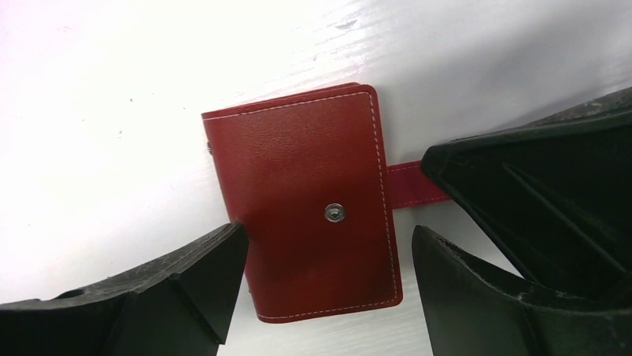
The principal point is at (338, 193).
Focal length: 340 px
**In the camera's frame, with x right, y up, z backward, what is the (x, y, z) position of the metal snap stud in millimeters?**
[-1, -8, -152]

